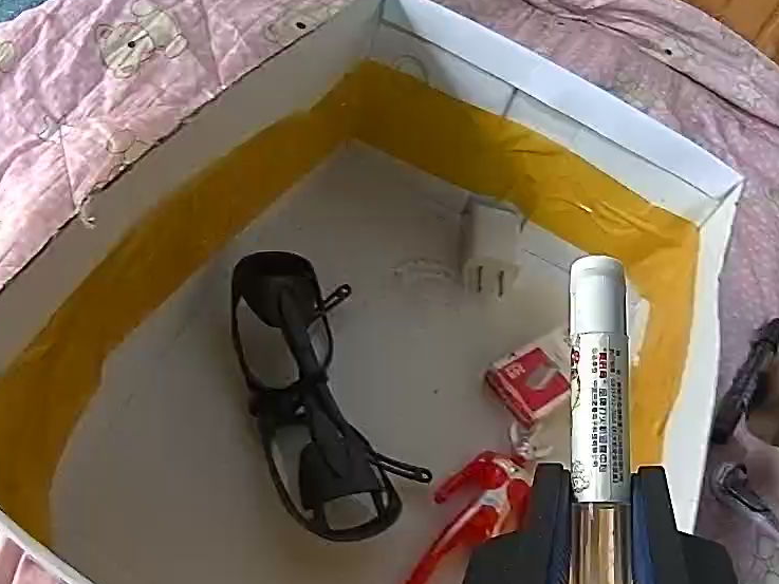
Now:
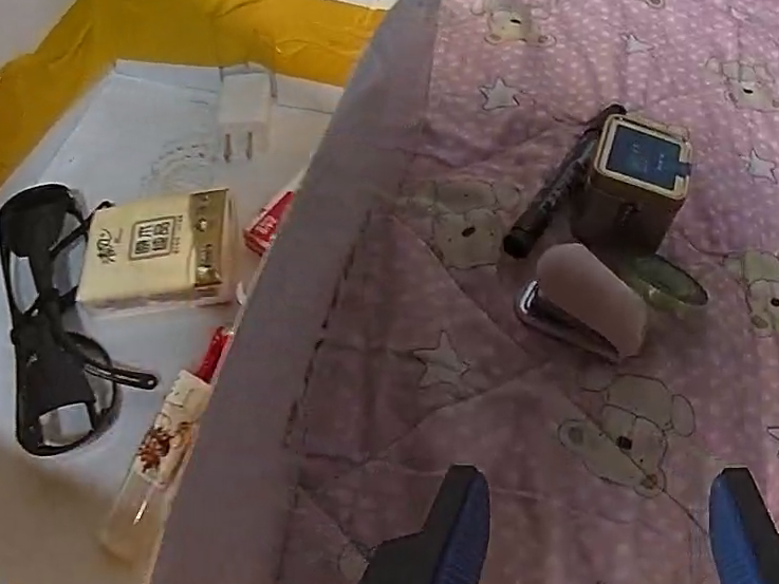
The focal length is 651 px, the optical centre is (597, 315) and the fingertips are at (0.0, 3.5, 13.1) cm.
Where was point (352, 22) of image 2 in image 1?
[628, 208]
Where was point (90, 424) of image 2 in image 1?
[375, 514]
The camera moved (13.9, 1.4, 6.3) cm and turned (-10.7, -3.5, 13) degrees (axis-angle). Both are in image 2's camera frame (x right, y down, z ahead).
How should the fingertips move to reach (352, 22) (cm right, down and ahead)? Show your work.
Same point in image 1: (628, 208)
Lens distortion: too large to triangulate
Estimated depth ~ 28.3 cm
Right of the camera ~ -12.1 cm
Down from the camera ~ -14.5 cm
Offset = (right, down, depth) - fingertips = (-12.1, -14.5, 28.3) - (0.0, 3.5, 13.1) = (-12.1, -18.0, 15.2) cm
Between the fingers? no
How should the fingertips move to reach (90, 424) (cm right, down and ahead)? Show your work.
Same point in image 1: (375, 514)
Lens distortion: too large to triangulate
Estimated depth ~ 20.5 cm
Right of the camera ~ -20.9 cm
Down from the camera ~ 4.5 cm
Offset = (right, down, depth) - fingertips = (-20.9, 4.5, 20.5) - (0.0, 3.5, 13.1) = (-20.9, 1.0, 7.4) cm
Between the fingers? no
